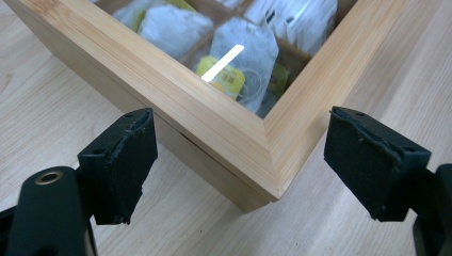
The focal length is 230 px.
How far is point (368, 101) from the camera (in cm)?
20.9
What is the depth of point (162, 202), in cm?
16.7
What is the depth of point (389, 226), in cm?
16.7
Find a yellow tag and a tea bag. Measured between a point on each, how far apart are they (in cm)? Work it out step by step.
Yellow tag: pixel (228, 82), depth ~ 13.3 cm
Tea bag: pixel (238, 33), depth ~ 13.3 cm
Offset across the image ~ 2.9 cm
Depth offset = 13.3 - 13.3 = 0.0 cm
Total distance = sqrt(offset across the image**2 + depth offset**2) = sqrt(2.9**2 + 0.0**2) = 2.9 cm
